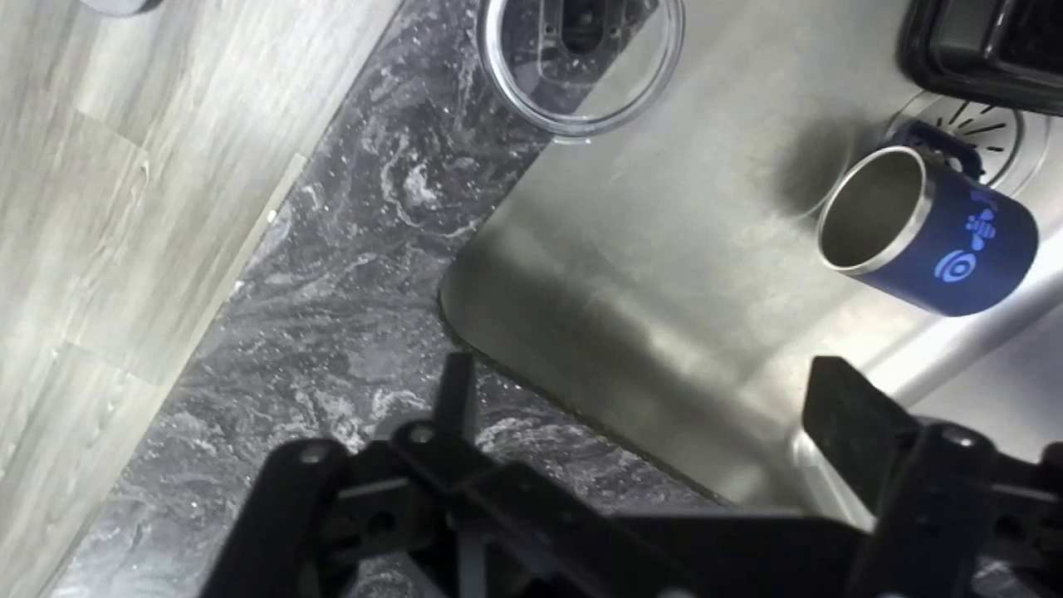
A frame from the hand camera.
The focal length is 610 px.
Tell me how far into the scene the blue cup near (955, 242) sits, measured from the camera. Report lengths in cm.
About 38.7 cm
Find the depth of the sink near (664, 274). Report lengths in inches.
About 19.2 in
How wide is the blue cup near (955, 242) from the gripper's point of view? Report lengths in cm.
About 8.9 cm
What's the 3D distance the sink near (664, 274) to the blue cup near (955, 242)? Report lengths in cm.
About 19.1 cm
